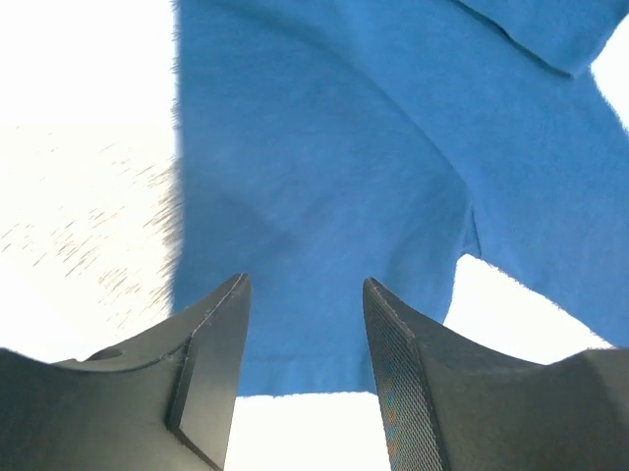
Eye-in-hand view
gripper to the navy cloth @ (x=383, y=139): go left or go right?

right

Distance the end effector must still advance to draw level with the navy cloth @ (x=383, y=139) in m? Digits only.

0.090

